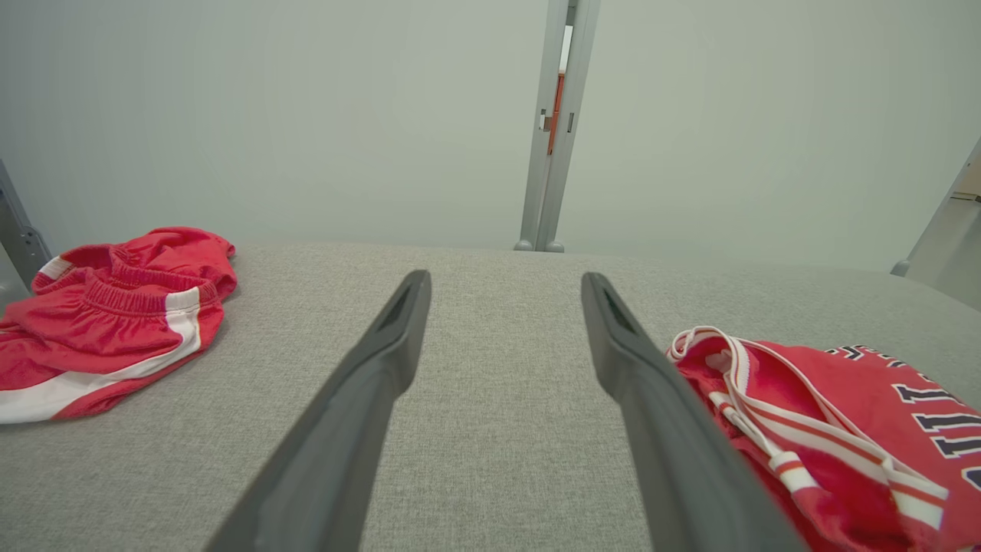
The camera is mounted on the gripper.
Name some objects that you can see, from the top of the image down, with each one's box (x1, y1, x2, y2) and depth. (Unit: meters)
1. red shorts: [0, 228, 236, 423]; 0.238 m
2. red basketball jersey: [668, 327, 981, 550]; 0.160 m

